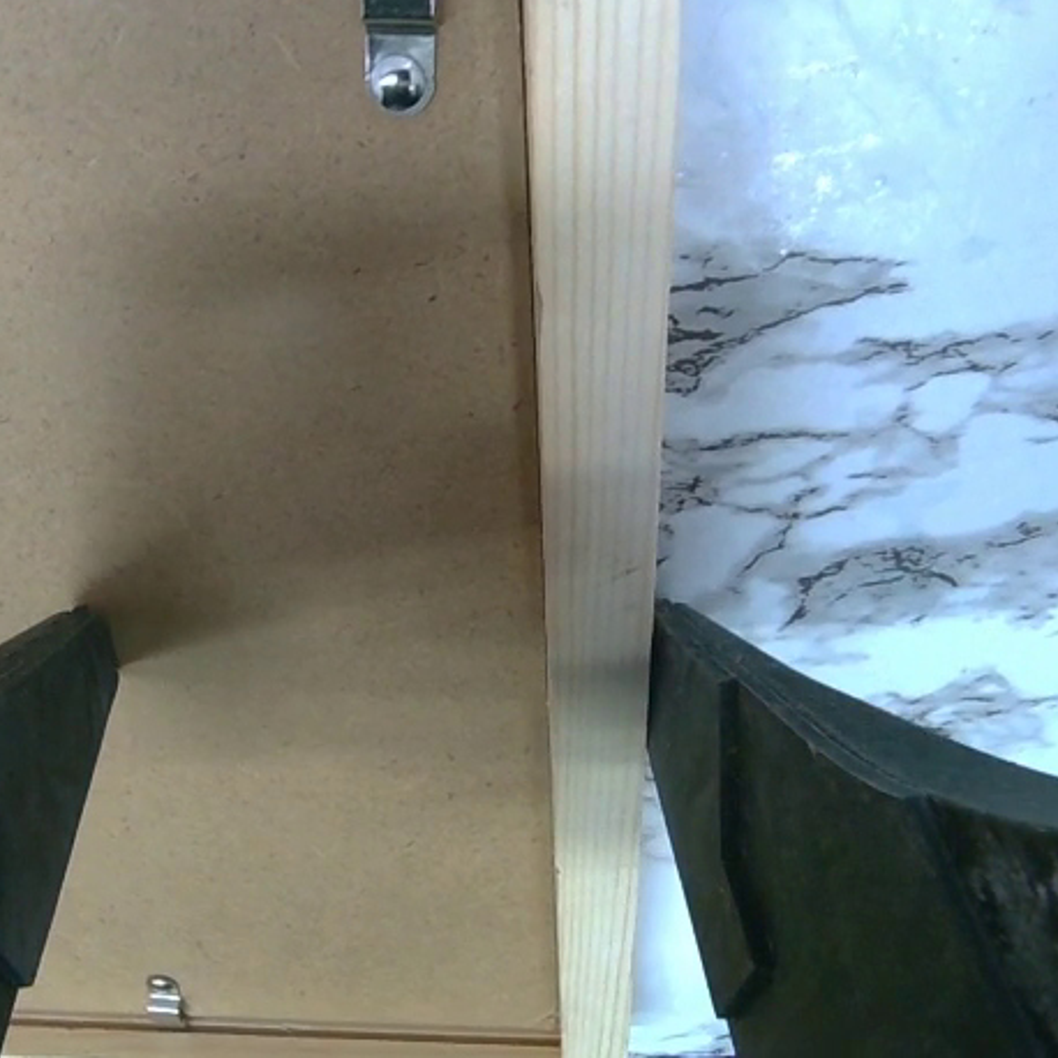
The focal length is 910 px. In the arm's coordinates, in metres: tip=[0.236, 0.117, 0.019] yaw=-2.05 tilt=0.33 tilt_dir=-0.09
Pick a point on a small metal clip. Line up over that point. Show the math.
Small metal clip: at (162, 994)
Going straight down, the gripper lands at: (368, 621)
Offset right in the image ≈ -0.052 m
Offset up in the image ≈ -0.114 m
Image right, in the arm's axes = (cos(yaw), sin(yaw)) = (cos(-2.05), sin(-2.05)) = (-0.461, -0.887)
Image up, in the arm's axes = (-sin(yaw), cos(yaw)) = (0.887, -0.461)
Move = offset right × image right + offset up × image up = -0.052 × (-0.461, -0.887) + (-0.114) × (0.887, -0.461) = (-0.077, 0.099) m
Goal = tip + move = (0.236, 0.117) + (-0.077, 0.099) = (0.159, 0.216) m
Length of the move = √((-0.077)² + 0.099²) = 0.125 m
Lined up before the move (within 0.02 m)? 0.125 ≥ 0.02, so no
